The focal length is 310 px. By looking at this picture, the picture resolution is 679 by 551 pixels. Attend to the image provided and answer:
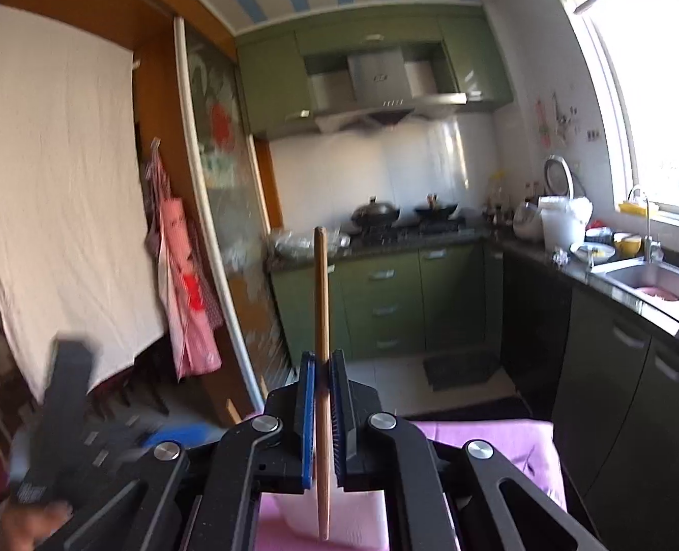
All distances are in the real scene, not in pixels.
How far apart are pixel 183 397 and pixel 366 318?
139.4 cm

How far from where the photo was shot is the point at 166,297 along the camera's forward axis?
1195 mm

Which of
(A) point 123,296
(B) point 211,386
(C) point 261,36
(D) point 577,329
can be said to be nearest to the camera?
(D) point 577,329

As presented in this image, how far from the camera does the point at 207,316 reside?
50.54 inches

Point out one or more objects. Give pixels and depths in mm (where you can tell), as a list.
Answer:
- single wooden chopstick (322, 307)
- range hood (382, 79): 1713 mm

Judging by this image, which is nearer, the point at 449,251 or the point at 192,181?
the point at 192,181

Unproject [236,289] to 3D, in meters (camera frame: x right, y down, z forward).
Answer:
(-0.479, 0.066, 1.404)

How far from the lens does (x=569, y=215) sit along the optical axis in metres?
0.997

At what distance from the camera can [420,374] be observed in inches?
72.63

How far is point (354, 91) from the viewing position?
1.752 metres

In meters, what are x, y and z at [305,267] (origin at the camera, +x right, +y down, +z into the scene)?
(-0.197, -0.049, 1.813)

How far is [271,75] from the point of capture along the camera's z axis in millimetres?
1670

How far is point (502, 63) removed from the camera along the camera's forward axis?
1.526 meters

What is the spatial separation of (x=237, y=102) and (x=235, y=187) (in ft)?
2.116

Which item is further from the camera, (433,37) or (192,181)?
(433,37)

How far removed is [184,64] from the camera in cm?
100.4

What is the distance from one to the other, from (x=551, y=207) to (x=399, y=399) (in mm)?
1268

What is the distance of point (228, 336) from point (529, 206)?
154.2 centimetres
